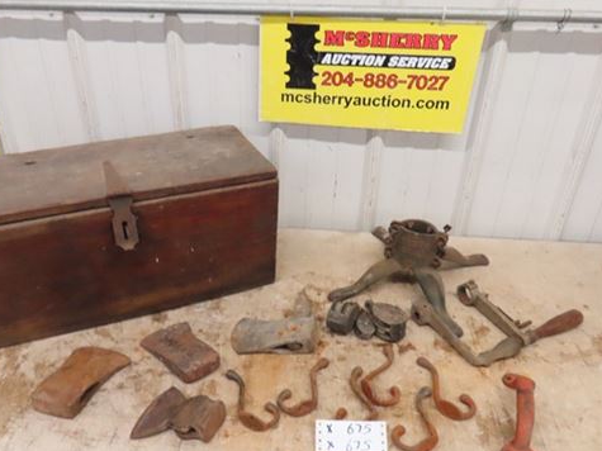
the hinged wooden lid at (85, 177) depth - 1.4m
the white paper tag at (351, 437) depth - 1.2m
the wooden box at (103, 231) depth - 1.4m
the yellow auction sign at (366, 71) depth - 1.6m
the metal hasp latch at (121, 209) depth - 1.3m
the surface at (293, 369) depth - 1.4m
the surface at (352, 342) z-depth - 1.4m
